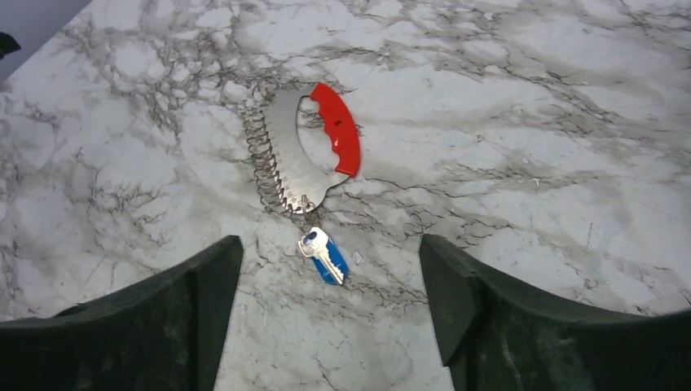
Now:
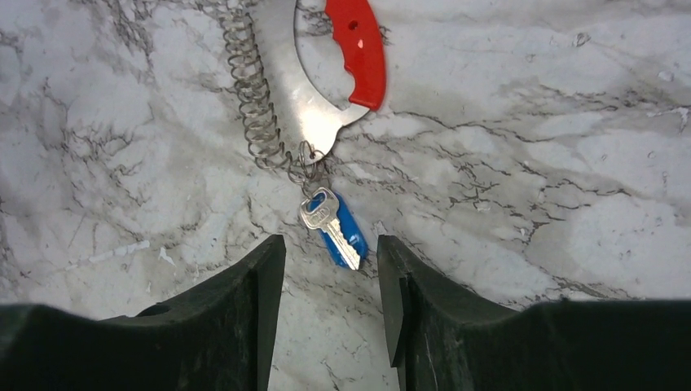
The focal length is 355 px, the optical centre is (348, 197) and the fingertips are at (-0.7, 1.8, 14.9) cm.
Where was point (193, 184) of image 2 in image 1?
[210, 228]
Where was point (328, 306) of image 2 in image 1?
[318, 314]
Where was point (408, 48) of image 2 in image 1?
[375, 138]
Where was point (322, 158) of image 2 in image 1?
[315, 208]
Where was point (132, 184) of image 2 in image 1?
[154, 229]
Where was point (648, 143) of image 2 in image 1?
[520, 198]
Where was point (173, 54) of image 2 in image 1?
[199, 135]
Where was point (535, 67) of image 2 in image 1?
[454, 153]
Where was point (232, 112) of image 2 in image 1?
[246, 176]
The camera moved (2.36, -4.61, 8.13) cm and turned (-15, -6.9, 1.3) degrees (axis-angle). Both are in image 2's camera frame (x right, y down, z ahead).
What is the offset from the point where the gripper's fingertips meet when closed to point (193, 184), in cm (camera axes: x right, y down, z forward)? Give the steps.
Match in image 1: (210, 228)
Lens distortion: small
With the camera's turn undone = (210, 228) rotated by (15, 6.9, -1.3) degrees = (256, 137)
Shift in x = 256 - 193 = 63 px
Pixels from centre = 256 - 348 = -92 px
Depth = (focal length * move right - pixels from centre * move ahead) / shift = (355 * 2.36 - (-92) * 8.13) / 63 = (837.8 - (-747.96)) / 63 = 1585.76 / 63 = 25.2 cm
Right of the camera = (x - centre x) * depth / focal length = (193 - 348) * 25.2 / 355 = -11.0 cm
Down from the camera = (y - centre y) * depth / focal length = (184 - 197) * 25.2 / 355 = -0.9 cm
From the fingertips = (right, down, depth) - fingertips = (-11.0, -0.9, 25.2) - (-0.7, 1.8, 14.9) = (-10.3, -2.7, 10.3) cm
Between the fingers? no
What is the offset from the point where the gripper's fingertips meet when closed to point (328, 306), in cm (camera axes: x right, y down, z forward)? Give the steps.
Match in image 1: (318, 314)
Lens distortion: small
With the camera's turn undone = (318, 314) rotated by (15, 6.9, -1.3) degrees = (363, 217)
Shift in y = 217 - 306 = -89 px
Pixels from centre = 217 - 197 = 20 px
Depth = (focal length * move down - pixels from centre * move ahead) / shift = (355 * (-4.61) - 20 * 8.13) / (-89) = (-1636.55 - 162.6) / (-89) = -1799.15 / (-89) = 20.2 cm
Right of the camera = (x - centre x) * depth / focal length = (328 - 348) * 20.2 / 355 = -1.1 cm
Down from the camera = (y - centre y) * depth / focal length = (306 - 197) * 20.2 / 355 = 6.2 cm
From the fingertips = (right, down, depth) - fingertips = (-1.1, 6.2, 20.2) - (-0.7, 1.8, 14.9) = (-0.4, 4.4, 5.3) cm
Between the fingers? no
